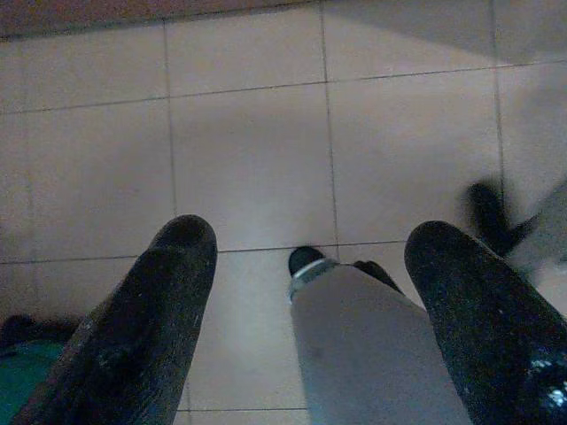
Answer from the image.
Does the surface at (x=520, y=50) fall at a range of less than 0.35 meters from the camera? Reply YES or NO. NO
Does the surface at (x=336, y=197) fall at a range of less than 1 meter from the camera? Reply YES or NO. YES
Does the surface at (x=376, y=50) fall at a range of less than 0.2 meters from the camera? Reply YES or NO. NO
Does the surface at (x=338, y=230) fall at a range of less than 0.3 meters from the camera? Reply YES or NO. NO
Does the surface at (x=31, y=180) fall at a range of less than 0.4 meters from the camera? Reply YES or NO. NO
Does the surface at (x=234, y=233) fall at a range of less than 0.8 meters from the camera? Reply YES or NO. YES
